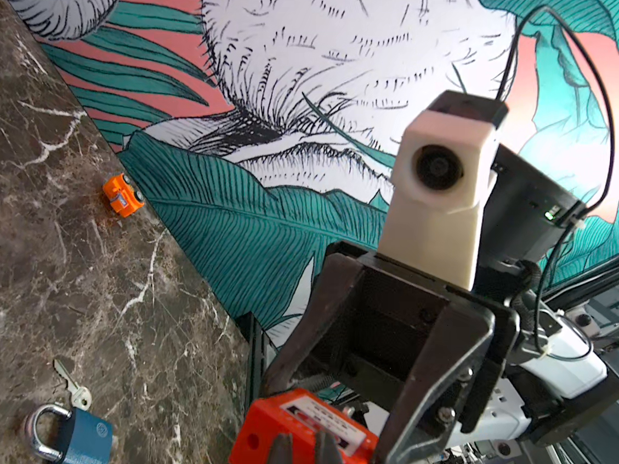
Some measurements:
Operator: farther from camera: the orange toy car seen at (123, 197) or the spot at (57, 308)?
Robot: the orange toy car seen at (123, 197)
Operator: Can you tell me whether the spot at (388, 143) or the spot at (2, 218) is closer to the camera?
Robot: the spot at (2, 218)
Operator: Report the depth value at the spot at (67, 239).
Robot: 34.2 centimetres
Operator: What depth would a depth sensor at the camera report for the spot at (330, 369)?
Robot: 18.7 centimetres
